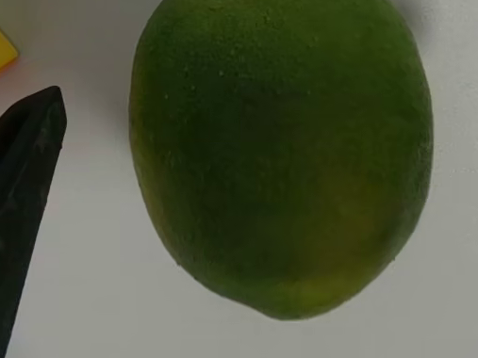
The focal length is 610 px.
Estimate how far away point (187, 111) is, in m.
0.112
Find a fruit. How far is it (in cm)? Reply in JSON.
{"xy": [281, 128], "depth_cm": 10.7}
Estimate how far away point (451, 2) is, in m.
0.159
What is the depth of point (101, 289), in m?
0.209
